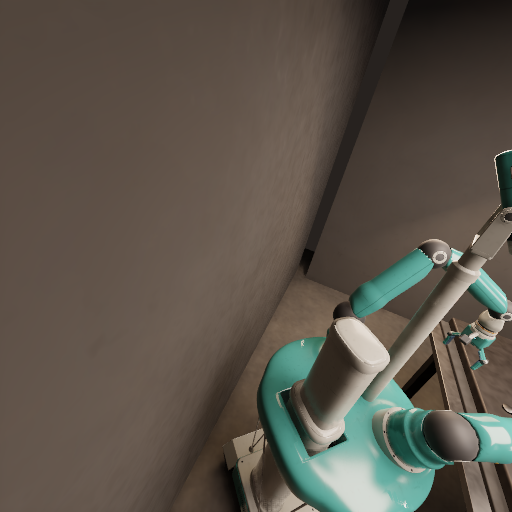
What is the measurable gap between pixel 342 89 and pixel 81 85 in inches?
56.60

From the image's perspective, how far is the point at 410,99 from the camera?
74.17 inches

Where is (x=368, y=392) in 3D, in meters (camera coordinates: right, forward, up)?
(0.361, 0.840, -0.438)

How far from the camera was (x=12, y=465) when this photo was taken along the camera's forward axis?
0.27m

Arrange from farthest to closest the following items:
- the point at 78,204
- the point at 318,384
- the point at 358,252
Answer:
the point at 358,252, the point at 318,384, the point at 78,204

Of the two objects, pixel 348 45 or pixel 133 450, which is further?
pixel 348 45

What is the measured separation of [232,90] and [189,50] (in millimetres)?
117

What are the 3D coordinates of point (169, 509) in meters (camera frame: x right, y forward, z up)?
(-0.387, 1.170, -1.134)

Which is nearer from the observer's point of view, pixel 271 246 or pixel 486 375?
pixel 271 246

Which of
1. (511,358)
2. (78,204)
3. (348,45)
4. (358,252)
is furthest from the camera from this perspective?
(358,252)

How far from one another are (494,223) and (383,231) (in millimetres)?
2003

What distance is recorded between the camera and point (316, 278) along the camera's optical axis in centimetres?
285.6

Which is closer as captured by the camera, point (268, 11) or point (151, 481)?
point (268, 11)

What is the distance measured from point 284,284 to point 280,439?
157.0cm

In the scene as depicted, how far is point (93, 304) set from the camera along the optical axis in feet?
0.96

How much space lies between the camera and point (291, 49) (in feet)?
1.78

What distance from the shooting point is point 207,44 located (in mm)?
309

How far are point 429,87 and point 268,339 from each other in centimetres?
216.6

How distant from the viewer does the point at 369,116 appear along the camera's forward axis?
2022 millimetres

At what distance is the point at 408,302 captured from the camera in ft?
8.44

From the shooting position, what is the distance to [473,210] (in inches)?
80.10

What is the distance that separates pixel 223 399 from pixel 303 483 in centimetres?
88.0

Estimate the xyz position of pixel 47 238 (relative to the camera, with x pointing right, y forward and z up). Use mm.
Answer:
(-174, 218, 15)
